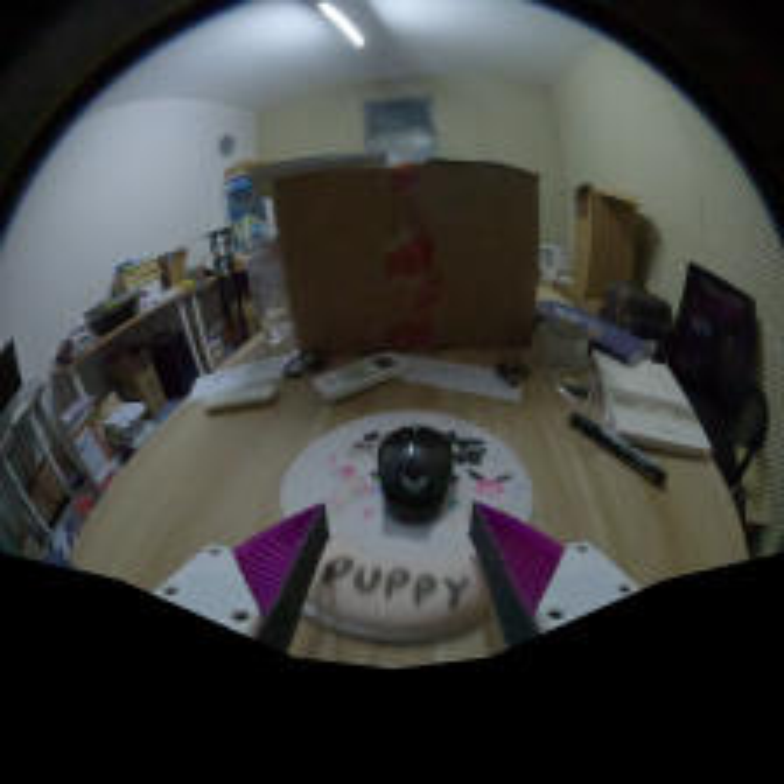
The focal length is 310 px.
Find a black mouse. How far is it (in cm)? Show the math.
Pixel: (414, 463)
Edge pixels: (379, 474), (449, 474)
Size in the image = 449 - 379 = 70 px
Actual size ≈ 5.8 cm
Distance from the camera = focal length · actual size / size in the image = 310 · 5.8 / 70 = 25.7 cm
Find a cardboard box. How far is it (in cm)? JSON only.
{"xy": [435, 253], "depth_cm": 43.1}
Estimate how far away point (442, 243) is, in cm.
42.3
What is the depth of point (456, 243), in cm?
42.2
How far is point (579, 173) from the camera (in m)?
2.108
